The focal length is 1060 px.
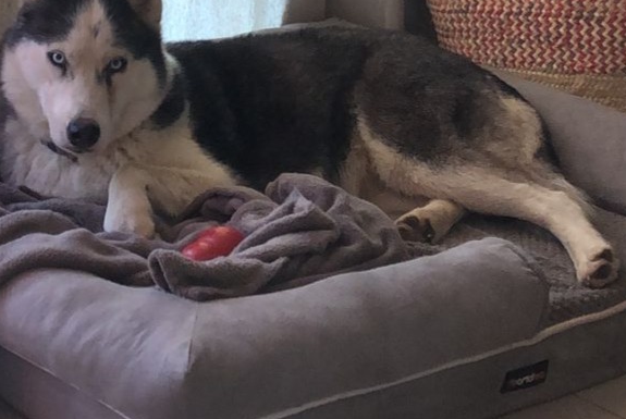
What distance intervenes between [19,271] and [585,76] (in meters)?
1.71

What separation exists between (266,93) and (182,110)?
25 cm

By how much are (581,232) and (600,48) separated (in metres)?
0.83

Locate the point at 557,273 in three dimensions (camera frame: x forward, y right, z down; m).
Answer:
(2.06, 0.48, 0.12)

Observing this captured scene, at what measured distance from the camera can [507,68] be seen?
2904 mm

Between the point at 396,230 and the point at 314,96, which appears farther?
the point at 314,96

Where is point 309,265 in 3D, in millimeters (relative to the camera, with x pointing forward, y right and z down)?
(1804, -6, 94)

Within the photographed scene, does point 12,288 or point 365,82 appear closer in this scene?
point 12,288

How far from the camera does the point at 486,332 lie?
5.71ft

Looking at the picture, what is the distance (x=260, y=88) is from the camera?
8.00ft

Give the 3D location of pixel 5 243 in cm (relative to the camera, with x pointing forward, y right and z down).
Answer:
(176, -51, 6)

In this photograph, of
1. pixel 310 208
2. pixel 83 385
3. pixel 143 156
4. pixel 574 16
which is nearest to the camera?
pixel 83 385

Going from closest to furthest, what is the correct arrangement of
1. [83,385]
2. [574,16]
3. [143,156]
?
1. [83,385]
2. [143,156]
3. [574,16]

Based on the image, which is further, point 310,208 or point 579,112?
point 579,112

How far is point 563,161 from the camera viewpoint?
2502 millimetres

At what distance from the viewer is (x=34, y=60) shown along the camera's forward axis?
204 centimetres

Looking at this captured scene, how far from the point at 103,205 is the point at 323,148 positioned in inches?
21.8

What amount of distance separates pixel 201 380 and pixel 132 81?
85cm

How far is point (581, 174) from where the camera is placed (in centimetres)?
246

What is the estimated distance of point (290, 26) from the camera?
291cm

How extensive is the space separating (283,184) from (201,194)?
0.17 metres

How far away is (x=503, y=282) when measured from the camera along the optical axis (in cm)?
178

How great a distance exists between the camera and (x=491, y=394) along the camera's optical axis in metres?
1.82
